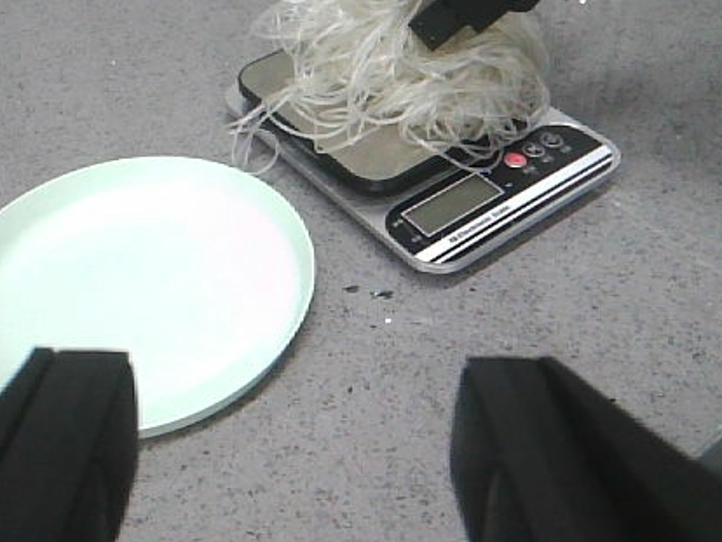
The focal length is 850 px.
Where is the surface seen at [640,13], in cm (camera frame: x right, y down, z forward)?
(20.2, -18.7, 62.7)

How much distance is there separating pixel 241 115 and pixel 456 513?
10.48 inches

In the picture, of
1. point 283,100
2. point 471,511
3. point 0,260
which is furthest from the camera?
point 283,100

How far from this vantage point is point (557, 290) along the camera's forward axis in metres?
0.438

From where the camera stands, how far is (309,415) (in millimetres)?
385

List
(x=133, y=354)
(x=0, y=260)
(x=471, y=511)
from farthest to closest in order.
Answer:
1. (x=0, y=260)
2. (x=133, y=354)
3. (x=471, y=511)

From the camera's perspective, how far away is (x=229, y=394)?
37.1cm

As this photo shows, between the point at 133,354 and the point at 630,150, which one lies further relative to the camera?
the point at 630,150

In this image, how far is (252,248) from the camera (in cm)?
44.5

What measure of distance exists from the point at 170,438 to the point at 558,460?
304 millimetres

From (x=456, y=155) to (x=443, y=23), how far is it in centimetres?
7.2

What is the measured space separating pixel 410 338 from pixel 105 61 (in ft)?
1.062

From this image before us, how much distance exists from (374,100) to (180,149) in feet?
0.423

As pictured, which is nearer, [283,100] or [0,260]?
[0,260]

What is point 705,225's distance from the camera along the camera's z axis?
0.471m

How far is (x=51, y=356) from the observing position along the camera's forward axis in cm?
10.6

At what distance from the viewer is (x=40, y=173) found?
1.649 ft

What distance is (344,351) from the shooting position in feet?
1.341

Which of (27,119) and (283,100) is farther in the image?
(27,119)

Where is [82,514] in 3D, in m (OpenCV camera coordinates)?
(-0.028, 0.025, 0.087)

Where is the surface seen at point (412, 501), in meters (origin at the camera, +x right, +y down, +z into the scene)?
(0.020, 0.093, 0.358)

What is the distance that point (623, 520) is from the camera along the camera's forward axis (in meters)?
0.087

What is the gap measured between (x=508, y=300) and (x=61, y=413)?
1.160ft
